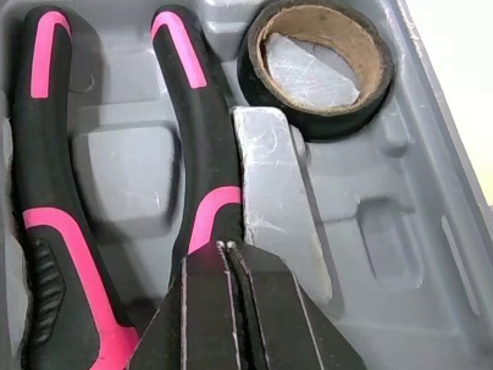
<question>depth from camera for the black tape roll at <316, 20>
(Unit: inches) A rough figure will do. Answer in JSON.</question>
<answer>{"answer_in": 5}</answer>
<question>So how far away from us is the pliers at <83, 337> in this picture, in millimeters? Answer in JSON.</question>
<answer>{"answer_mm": 87}</answer>
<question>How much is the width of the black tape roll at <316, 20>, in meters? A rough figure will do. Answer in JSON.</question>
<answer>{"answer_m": 0.04}</answer>
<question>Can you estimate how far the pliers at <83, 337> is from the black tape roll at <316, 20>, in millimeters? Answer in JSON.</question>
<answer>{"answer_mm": 100}</answer>
